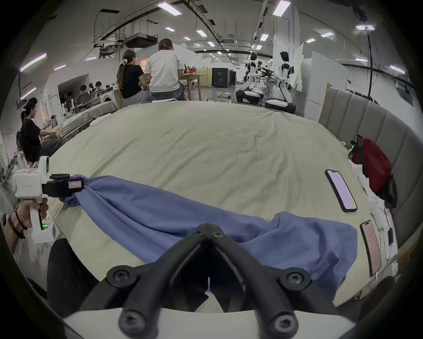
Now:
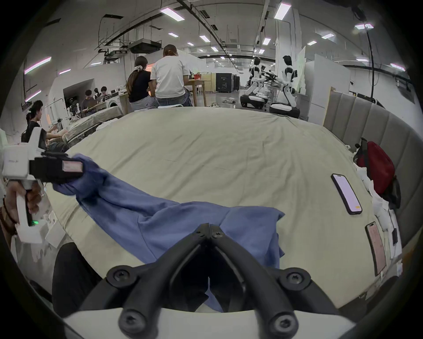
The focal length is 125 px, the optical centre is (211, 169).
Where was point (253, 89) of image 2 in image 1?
[249, 84]
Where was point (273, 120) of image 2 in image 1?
[266, 114]
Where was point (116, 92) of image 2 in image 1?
[111, 87]
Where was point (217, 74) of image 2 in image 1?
[213, 69]
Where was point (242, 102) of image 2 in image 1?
[238, 97]
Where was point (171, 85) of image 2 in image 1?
[165, 79]
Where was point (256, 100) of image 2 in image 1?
[251, 96]
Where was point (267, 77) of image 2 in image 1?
[263, 73]
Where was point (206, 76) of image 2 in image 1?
[202, 71]
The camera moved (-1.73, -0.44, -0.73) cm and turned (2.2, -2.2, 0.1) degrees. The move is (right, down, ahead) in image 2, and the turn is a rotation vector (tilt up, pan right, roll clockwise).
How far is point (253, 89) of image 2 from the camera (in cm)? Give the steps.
Match in image 1: (249, 84)
Lens distortion: too large to triangulate
Estimated depth ≈ 294.1 cm
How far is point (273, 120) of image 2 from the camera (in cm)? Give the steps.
Match in image 1: (266, 114)
Lens distortion: too large to triangulate
Estimated depth ≈ 71.8 cm
